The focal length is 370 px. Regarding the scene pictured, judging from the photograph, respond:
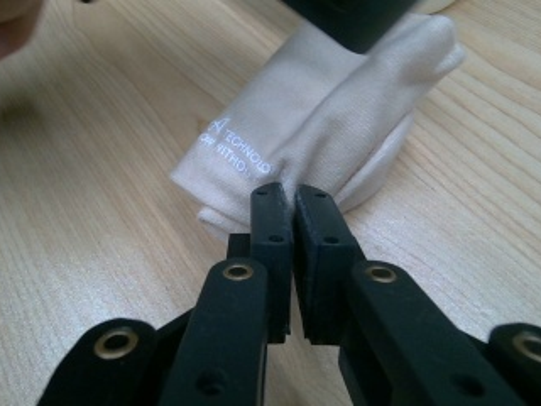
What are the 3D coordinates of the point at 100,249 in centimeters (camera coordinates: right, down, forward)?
(-5.7, 1.5, 12.0)

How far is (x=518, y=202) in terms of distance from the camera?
122mm

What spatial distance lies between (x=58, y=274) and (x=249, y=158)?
75 mm

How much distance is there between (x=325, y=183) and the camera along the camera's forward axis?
9.7cm

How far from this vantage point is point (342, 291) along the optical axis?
7.2cm

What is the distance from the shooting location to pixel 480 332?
10.2 cm

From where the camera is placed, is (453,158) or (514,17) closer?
(453,158)

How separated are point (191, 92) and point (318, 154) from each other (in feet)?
0.273

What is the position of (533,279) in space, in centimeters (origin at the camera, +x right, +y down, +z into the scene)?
(7.7, 2.2, 10.9)

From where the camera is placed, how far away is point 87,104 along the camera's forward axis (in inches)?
6.05

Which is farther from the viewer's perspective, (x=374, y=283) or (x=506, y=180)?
(x=506, y=180)

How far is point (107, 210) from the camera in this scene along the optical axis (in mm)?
127

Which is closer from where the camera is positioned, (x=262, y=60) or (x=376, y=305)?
(x=376, y=305)

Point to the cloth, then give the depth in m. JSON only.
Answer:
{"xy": [323, 127], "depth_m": 0.090}

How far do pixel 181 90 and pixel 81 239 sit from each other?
73mm

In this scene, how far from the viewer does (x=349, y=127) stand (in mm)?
90

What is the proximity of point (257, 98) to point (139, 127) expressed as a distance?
0.069m

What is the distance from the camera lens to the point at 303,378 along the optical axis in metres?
0.099
